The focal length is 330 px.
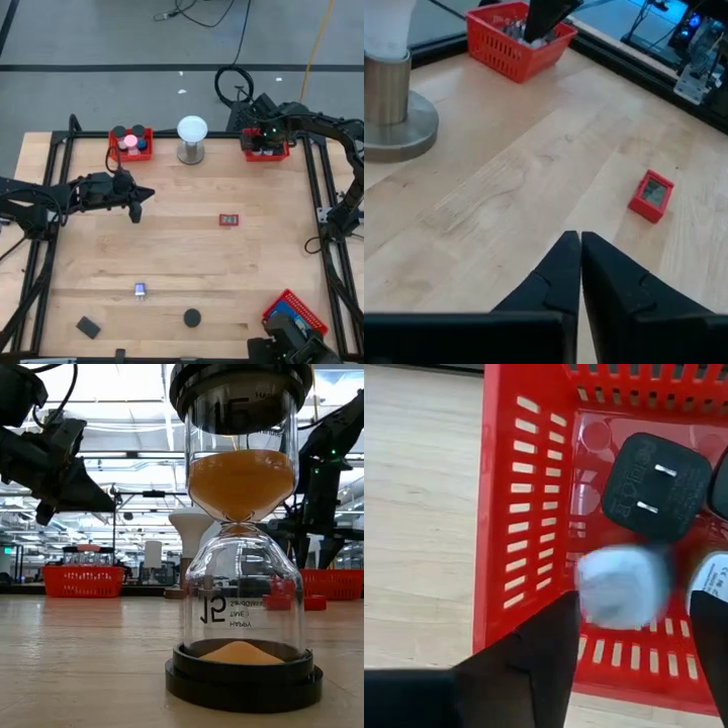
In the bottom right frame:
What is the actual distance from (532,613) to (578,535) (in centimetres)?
4.3

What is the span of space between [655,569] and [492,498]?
57mm

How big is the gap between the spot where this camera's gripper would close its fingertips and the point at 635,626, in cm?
0.7

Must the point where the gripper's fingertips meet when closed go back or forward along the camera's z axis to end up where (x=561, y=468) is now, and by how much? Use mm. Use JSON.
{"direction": "forward", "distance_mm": 37}

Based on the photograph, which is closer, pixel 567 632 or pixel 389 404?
pixel 567 632

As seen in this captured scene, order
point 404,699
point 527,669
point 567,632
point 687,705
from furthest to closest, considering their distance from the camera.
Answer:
point 687,705
point 567,632
point 527,669
point 404,699

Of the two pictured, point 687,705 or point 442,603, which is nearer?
point 687,705

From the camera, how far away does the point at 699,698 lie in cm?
10.6

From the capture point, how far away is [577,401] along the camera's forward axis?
0.142 m

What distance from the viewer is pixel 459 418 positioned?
165 mm

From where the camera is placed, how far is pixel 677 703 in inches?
4.19

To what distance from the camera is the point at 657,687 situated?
11.2 cm

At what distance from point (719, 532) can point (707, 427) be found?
46 millimetres

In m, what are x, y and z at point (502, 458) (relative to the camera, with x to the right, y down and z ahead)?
(-0.013, -0.027, 0.105)

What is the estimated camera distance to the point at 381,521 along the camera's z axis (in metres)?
0.187

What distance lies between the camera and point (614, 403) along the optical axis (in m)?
0.137

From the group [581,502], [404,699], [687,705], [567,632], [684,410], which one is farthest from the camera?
[581,502]

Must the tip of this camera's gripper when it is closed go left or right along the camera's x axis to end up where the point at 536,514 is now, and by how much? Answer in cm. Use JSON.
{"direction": "left", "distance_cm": 3.3}

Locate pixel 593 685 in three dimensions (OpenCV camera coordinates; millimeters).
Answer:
(17, 49, 114)

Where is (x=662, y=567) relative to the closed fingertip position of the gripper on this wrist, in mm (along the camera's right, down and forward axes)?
(12, -12, 6)

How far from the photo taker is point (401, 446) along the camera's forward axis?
177mm

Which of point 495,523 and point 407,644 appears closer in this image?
point 495,523

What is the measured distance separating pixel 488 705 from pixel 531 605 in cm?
9.4

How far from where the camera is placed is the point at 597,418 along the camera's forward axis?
0.145 metres

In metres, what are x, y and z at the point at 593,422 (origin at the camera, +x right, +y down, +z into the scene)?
(0.021, -0.055, 0.145)

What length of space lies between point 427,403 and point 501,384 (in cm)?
8.6

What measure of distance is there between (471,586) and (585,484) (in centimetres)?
8.0
